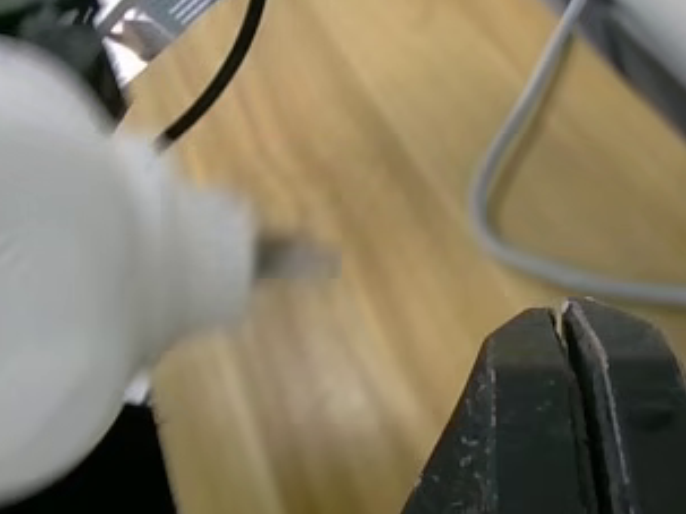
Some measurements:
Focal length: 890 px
### The point at column 309, row 186: how much farther than the point at column 546, row 218 in centimeters? Roughly is fine.
9 centimetres

### The point at column 315, row 105: how much farther than the point at column 329, row 415 in centimeters? Roughly is fine.
10 centimetres

### Is the point at column 370, row 241 at less than 18 centimetres from the camera? True or false?
false

